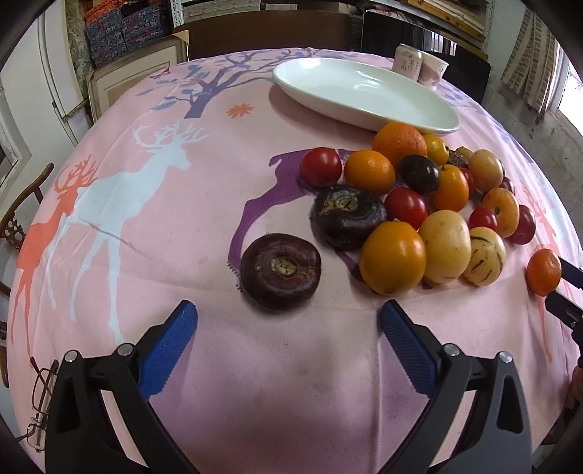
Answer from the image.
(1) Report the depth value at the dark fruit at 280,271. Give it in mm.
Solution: 105 mm
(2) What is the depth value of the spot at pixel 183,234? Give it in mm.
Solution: 134 mm
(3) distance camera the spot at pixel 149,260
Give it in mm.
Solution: 122 mm
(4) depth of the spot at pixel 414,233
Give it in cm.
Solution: 9.9 cm
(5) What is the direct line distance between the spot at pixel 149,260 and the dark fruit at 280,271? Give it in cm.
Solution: 8.5 cm
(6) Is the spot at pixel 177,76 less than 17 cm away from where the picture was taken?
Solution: no
